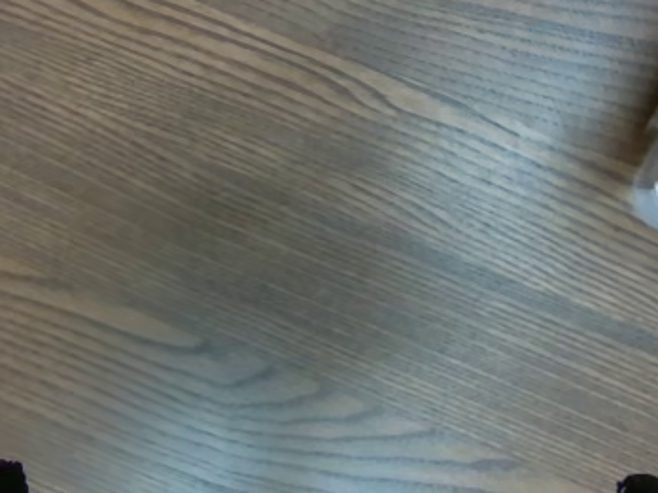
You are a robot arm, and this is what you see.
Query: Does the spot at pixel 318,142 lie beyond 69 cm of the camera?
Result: no
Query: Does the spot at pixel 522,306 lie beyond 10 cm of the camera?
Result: yes
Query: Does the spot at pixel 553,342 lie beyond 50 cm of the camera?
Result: no
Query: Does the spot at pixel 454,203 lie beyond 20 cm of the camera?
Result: yes
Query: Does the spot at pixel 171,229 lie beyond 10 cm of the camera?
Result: yes
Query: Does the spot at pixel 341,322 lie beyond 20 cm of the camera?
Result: yes
